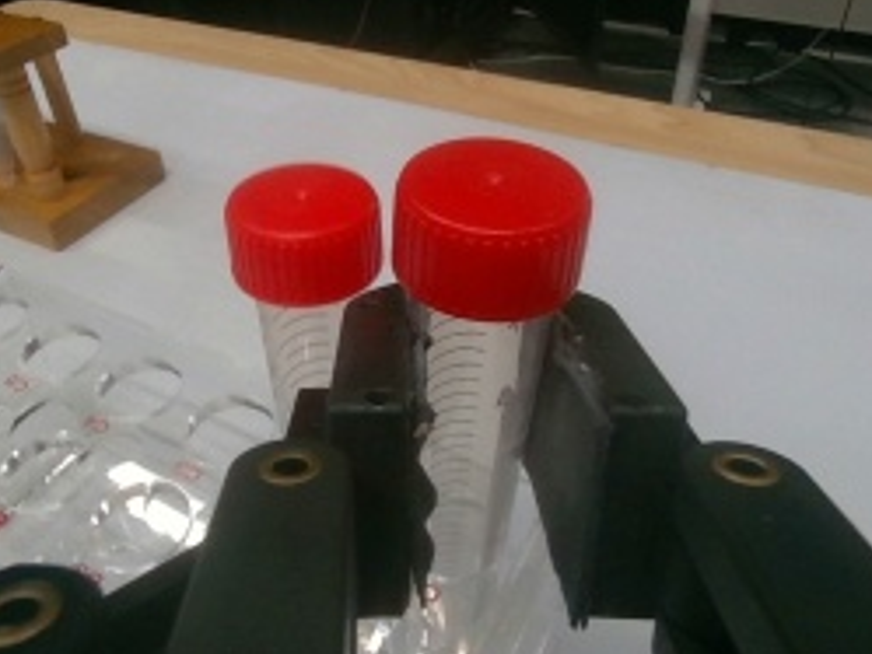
- The red cap @ (488, 197): which way does the wooden rack @ (85, 173) have to move to get there, right or left?
A) left B) right
- B)
- The red cap @ (488, 197) is fixed. To meet it, should the wooden rack @ (85, 173) go farther from the camera or closer to the camera? Pick one of those two.
A) closer B) farther
- A)
- Does the red cap @ (488, 197) span more than 4 cm in width?
A) No B) Yes
- A)
